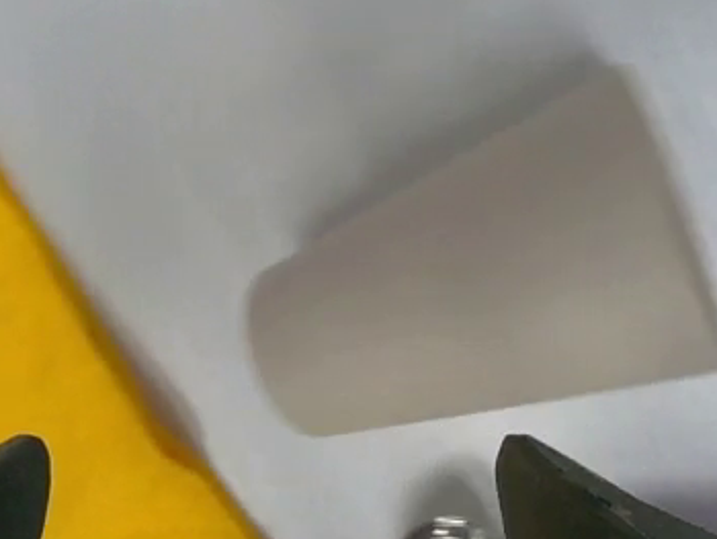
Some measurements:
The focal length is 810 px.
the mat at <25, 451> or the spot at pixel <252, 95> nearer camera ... The mat at <25, 451>
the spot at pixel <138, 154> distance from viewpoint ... 291 mm
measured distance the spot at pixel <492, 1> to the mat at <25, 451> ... 196 mm
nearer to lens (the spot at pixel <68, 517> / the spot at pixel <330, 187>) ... The spot at pixel <330, 187>
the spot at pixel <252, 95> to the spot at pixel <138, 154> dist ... 49 mm
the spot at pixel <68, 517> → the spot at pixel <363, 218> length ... 198 mm
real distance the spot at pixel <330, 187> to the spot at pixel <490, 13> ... 75 mm
